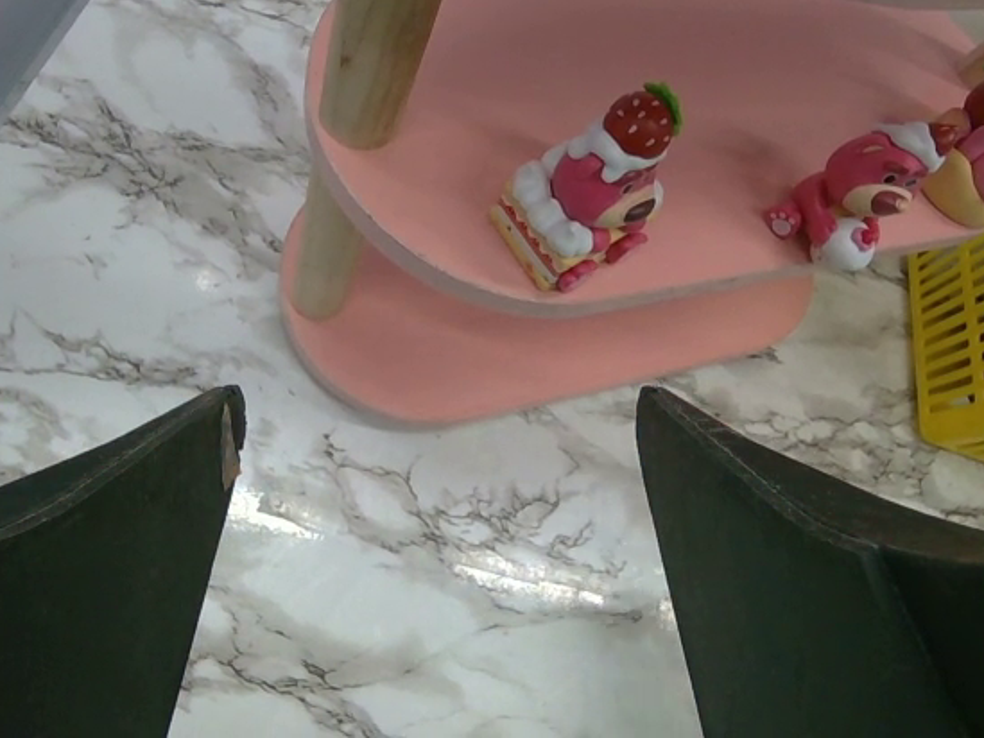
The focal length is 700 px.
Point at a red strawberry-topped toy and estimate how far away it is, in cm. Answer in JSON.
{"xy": [572, 210], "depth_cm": 22.9}
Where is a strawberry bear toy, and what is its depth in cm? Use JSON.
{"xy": [866, 183], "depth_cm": 26.7}
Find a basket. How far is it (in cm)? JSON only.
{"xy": [974, 289], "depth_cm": 51.4}
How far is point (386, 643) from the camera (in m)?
0.376
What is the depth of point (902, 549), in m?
0.065
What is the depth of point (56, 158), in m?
0.425
